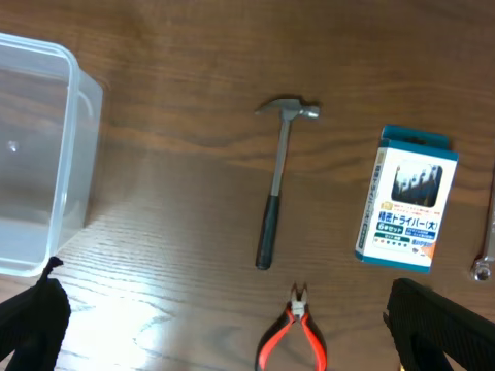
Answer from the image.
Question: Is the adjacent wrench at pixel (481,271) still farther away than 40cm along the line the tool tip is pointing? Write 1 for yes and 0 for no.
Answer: 0

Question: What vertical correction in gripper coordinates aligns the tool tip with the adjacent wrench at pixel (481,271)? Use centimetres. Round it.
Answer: The gripper's vertical error to the adjacent wrench at pixel (481,271), expressed in its own frame, is 18cm down.

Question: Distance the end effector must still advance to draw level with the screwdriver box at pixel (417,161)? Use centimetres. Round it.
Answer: Estimated 25cm.

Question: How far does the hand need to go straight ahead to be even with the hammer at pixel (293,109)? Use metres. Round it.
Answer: Around 0.27m to go.

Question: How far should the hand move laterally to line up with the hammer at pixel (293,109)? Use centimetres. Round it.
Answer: For the hammer at pixel (293,109): 7cm to the right.

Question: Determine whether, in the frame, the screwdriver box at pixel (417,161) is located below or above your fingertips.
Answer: In the frame, the screwdriver box at pixel (417,161) is above the fingertips.

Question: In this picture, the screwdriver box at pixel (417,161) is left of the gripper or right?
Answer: Looks like right.

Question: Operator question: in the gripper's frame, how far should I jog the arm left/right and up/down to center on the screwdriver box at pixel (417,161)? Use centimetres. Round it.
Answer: The in-plane displacement from the gripper axis to the screwdriver box at pixel (417,161) amounts to 20cm to the right and 5cm down.

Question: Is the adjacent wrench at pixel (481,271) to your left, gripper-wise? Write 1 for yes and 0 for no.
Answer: 0

